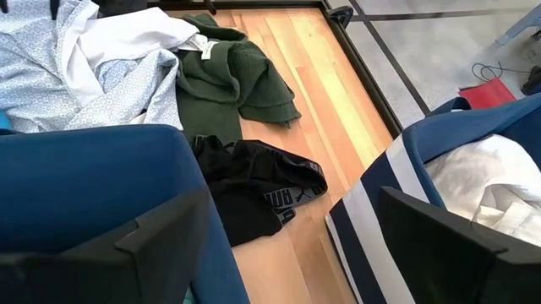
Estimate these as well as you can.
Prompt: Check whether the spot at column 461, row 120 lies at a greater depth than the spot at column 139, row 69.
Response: no

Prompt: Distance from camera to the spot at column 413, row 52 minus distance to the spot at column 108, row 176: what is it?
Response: roughly 1952 mm

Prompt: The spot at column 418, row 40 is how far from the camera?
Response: roughly 2254 mm

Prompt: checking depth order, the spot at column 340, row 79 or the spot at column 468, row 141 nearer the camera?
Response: the spot at column 468, row 141

